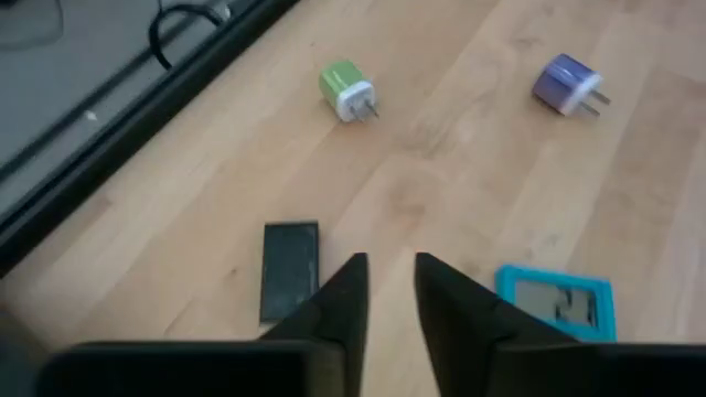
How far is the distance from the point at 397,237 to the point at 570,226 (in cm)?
11.6

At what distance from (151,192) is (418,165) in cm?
19.2

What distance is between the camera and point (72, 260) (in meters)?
0.233

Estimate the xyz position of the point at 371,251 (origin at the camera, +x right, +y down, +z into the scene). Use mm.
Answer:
(10, 32, 233)

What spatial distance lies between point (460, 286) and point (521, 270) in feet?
0.502

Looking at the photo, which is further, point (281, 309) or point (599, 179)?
point (599, 179)

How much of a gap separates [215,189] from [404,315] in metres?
0.155

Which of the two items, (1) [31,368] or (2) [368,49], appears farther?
(2) [368,49]

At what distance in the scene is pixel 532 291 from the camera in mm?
208

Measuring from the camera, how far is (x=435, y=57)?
0.988 feet

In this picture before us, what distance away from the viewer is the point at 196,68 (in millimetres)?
282

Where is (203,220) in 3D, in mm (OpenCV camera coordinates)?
(-104, 12, 244)

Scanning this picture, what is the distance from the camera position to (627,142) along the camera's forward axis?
10.35 inches

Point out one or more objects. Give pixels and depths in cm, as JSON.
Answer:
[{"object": "green plug", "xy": [350, 93], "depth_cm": 24.9}, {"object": "small screen", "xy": [554, 300], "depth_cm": 20.6}, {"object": "flat black block", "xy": [289, 270], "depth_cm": 21.2}, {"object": "purple plug", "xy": [568, 86], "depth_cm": 25.3}]

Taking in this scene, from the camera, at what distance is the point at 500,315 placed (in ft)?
0.219

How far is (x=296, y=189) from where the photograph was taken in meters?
0.252

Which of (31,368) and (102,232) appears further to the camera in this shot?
(102,232)

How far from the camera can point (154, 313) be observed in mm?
218
